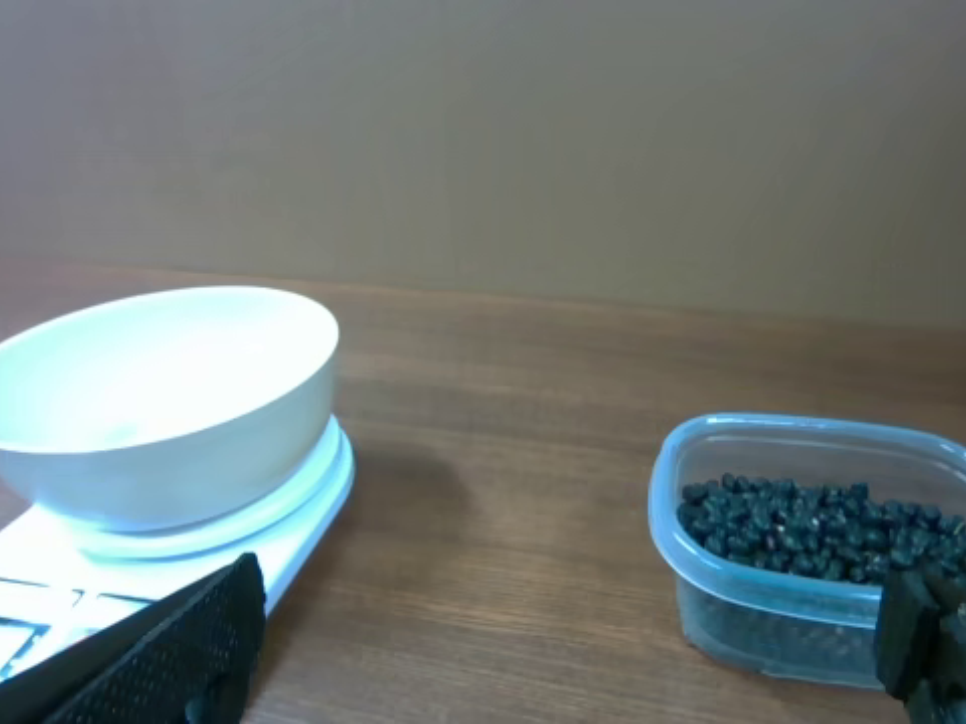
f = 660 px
Q: Would the scale at pixel (57, 580) mostly fit inside a crop of the image's left half?
A: Yes.
Q: To push the scale at pixel (57, 580) off the farther of the photo's left and right edges, which side of it do I poke, right or left?
A: Left.
